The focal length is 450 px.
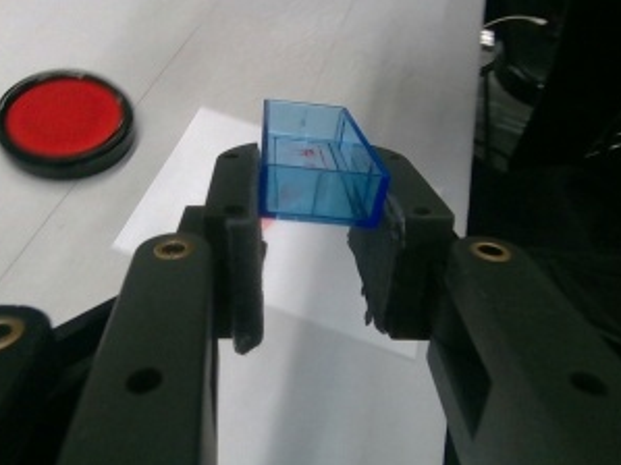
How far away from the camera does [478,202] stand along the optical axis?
1.065 ft

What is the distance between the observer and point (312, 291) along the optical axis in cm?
21.3

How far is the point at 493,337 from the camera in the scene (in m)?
0.06

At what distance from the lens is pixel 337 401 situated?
18.8cm

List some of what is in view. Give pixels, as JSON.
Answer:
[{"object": "clear blue cap", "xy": [318, 165]}]

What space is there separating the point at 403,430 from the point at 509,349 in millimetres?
147

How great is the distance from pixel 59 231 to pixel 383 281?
17.1 cm

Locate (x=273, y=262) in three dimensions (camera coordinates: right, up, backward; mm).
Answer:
(-18, -14, -217)

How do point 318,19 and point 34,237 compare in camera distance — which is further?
point 318,19

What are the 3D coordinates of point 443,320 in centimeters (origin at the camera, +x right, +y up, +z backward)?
(2.4, -1.6, -8.5)

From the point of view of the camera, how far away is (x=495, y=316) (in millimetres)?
64

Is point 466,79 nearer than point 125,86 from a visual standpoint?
No

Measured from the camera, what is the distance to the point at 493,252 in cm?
8.3

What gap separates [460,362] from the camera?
8.0 centimetres

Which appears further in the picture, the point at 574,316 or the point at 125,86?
the point at 125,86

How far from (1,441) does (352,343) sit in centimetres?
16.8

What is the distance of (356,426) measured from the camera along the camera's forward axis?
0.18 m

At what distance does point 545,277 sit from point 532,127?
0.47 metres
